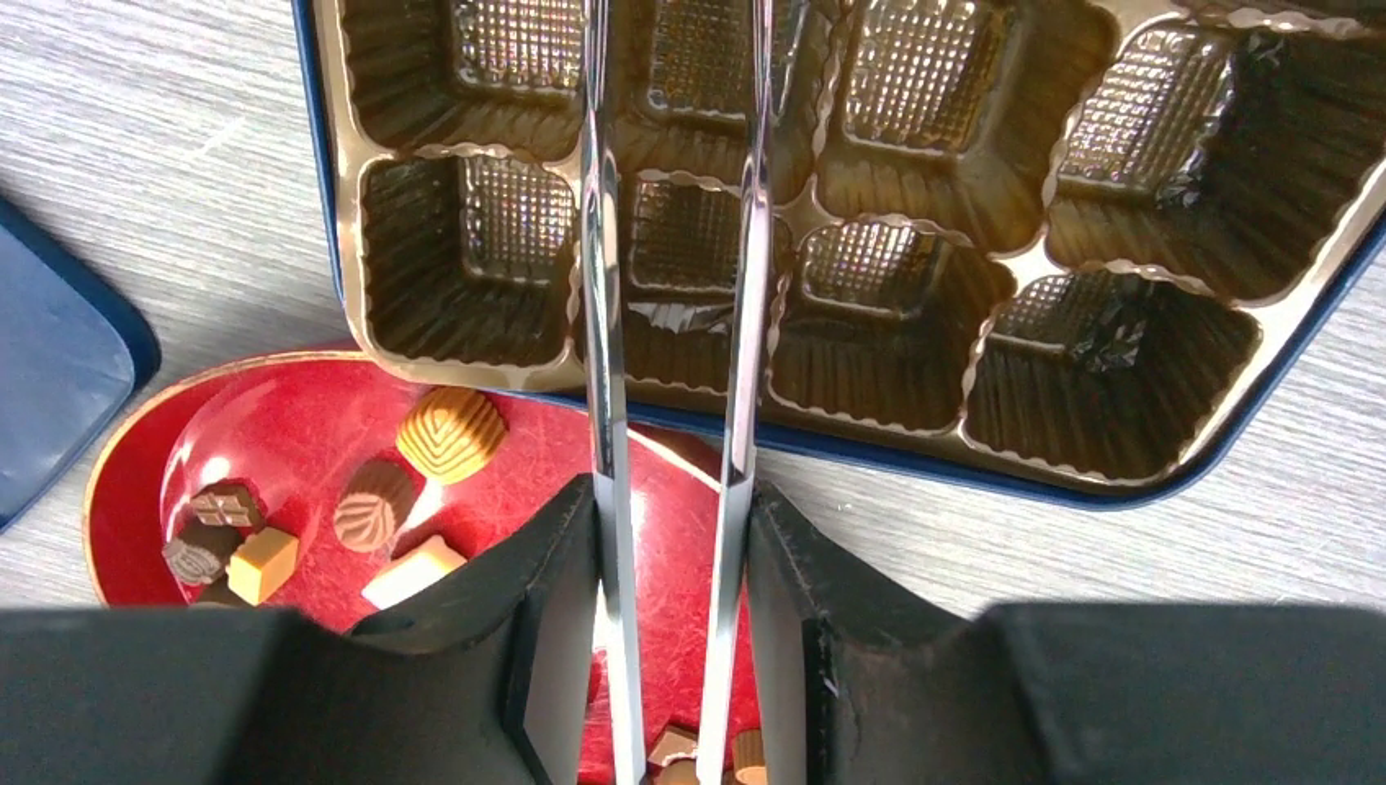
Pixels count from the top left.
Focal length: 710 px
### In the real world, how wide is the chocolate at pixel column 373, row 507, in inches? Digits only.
0.9

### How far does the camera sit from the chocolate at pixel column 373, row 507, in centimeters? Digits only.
24.0

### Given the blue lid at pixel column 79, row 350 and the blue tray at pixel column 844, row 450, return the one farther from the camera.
blue lid

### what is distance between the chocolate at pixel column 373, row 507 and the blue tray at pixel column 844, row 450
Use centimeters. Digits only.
16.7

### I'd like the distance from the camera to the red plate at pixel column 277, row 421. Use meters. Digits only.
0.244

